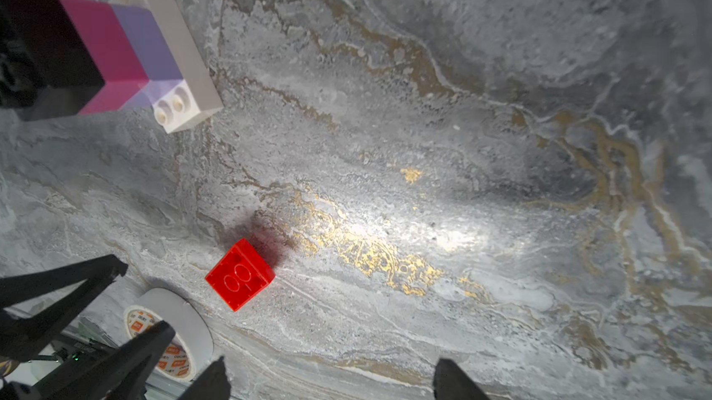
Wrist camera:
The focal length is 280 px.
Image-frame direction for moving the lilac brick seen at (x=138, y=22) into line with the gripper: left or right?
Right.
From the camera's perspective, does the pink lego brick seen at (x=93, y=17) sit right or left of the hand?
Left.
